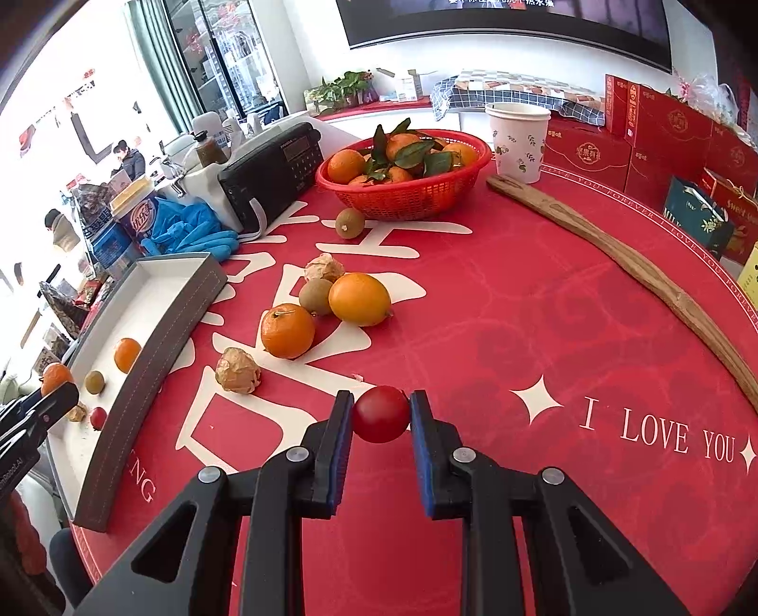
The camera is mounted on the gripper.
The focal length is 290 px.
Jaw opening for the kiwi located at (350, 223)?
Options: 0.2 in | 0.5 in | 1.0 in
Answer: 1.0 in
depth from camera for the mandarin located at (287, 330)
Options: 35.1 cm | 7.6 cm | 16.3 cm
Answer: 16.3 cm
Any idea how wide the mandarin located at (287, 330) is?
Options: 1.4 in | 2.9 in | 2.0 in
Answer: 1.4 in
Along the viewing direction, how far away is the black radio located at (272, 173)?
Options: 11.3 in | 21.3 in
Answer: 11.3 in
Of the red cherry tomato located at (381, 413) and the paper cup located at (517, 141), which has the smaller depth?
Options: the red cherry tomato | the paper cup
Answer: the red cherry tomato
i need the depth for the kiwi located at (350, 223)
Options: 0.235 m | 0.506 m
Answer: 0.235 m
